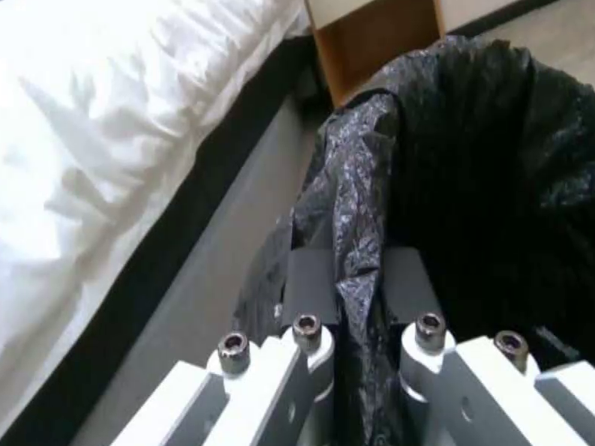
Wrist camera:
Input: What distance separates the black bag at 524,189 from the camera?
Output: 0.189 metres
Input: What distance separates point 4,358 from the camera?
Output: 0.352 metres
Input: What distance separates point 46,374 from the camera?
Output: 0.391 metres
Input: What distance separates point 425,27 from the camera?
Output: 1.347 metres
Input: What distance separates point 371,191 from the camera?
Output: 0.118 metres
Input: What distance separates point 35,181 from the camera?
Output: 0.405 metres
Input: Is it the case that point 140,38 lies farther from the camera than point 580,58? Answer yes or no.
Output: no
